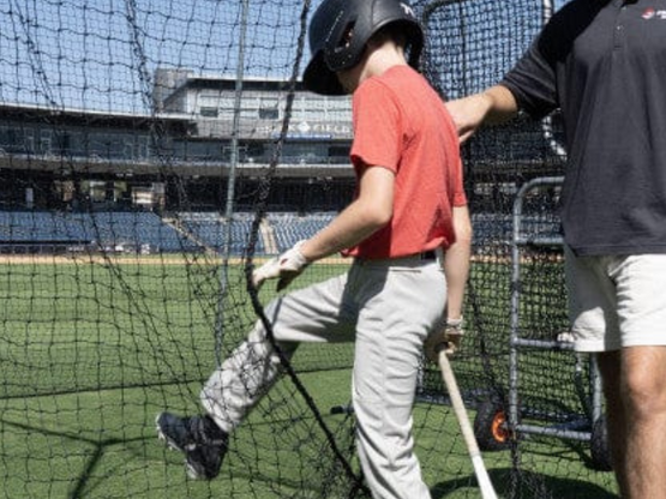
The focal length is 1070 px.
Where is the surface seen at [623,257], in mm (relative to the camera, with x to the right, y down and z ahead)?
(863, 24, 3235)

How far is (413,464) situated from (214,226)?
622 centimetres

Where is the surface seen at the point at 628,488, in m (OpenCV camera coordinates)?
(0.91, 0.74, 3.35)

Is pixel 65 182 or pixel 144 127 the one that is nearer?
pixel 144 127

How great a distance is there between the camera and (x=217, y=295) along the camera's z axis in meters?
6.31

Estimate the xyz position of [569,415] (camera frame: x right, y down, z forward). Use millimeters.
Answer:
(1308, 923, 5994)

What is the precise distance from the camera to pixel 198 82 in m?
4.56

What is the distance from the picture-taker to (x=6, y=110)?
773 cm

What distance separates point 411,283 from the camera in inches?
115

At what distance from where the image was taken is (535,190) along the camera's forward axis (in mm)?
6299

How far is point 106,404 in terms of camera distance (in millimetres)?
6636

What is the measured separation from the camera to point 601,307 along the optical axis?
133 inches

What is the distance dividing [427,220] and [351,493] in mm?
1057

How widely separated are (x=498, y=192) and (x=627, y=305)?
2969 mm

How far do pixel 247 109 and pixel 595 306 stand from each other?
2.36 meters

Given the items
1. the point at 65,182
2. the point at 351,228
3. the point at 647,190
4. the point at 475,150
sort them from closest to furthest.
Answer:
the point at 351,228
the point at 647,190
the point at 475,150
the point at 65,182

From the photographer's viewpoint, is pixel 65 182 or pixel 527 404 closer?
pixel 527 404

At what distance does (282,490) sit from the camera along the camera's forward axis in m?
4.47

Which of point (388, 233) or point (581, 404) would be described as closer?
point (388, 233)

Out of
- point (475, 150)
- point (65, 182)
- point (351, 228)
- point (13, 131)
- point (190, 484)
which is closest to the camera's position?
point (351, 228)

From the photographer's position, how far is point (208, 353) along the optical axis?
9.13 meters

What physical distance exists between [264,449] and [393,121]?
9.76ft

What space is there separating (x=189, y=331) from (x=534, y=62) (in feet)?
24.1
